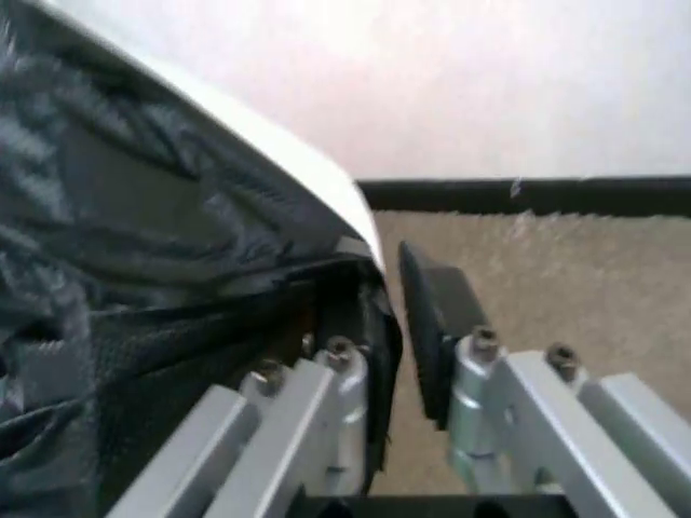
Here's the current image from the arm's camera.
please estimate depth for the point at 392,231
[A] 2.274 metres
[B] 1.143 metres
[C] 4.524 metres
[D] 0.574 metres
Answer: D
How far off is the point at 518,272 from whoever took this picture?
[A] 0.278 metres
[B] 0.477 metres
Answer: B
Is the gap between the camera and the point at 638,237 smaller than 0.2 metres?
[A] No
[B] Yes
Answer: A
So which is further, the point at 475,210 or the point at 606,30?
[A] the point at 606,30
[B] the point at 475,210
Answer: B
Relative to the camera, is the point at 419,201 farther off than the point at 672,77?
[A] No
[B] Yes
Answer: B
